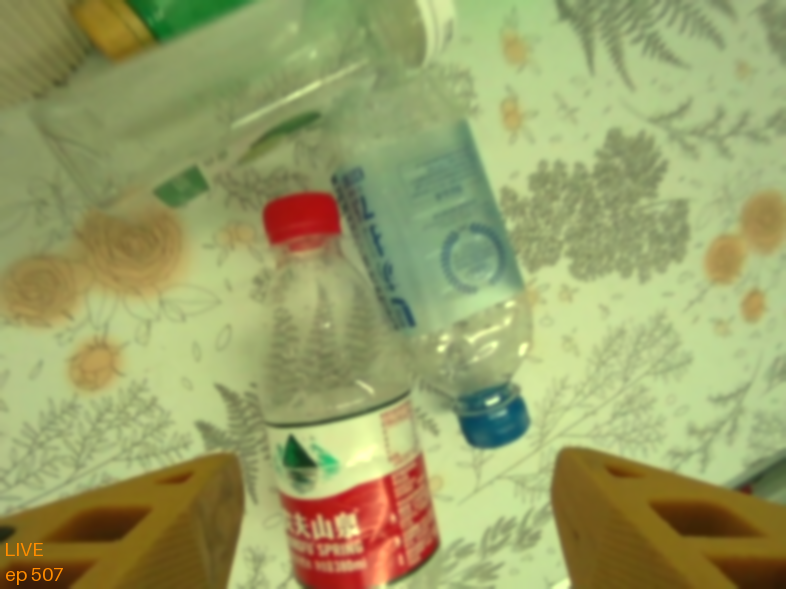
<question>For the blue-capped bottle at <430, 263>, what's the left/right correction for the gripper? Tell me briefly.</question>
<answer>Just about 0.014 m right.</answer>
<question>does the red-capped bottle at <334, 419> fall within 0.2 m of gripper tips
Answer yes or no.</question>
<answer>Yes</answer>
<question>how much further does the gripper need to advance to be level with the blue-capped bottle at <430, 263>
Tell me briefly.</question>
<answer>About 0.109 m, forward only.</answer>
